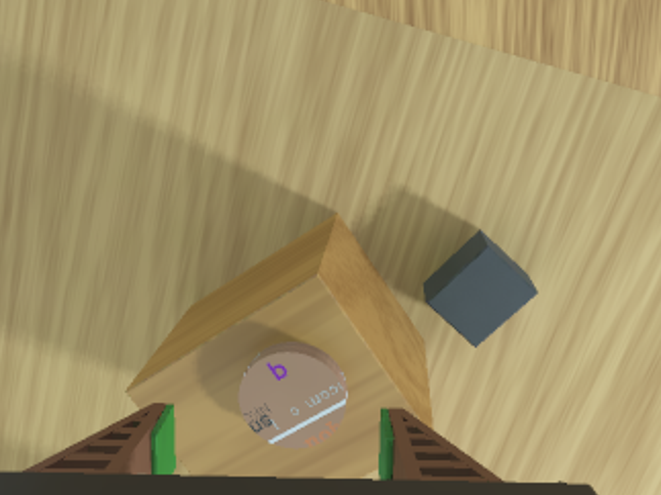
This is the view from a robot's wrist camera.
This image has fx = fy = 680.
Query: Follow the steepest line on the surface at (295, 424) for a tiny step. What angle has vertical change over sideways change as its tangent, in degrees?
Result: Around 0 deg
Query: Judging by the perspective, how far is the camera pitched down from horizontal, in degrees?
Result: Around 73 deg
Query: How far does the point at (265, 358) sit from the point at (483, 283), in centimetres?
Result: Around 8 cm
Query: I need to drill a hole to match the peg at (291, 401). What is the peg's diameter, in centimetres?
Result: Around 3 cm
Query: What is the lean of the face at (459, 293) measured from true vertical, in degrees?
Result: Around 89 deg
